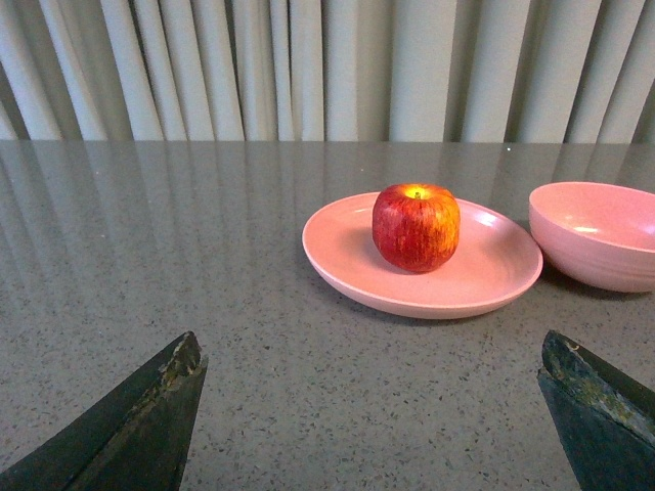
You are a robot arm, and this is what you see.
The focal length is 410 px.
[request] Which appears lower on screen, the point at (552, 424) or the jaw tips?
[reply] The point at (552, 424).
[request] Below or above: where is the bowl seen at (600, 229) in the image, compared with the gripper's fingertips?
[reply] Above.
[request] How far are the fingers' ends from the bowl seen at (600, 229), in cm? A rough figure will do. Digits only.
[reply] 38
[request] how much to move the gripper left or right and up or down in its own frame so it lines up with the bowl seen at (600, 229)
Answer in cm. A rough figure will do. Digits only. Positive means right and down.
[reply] [25, 11]
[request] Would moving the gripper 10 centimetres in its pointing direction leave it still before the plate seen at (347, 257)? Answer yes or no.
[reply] Yes.
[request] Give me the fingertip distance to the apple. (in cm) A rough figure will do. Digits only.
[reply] 21
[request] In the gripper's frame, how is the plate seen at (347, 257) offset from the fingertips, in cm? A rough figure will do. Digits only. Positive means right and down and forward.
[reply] [1, 11, 23]
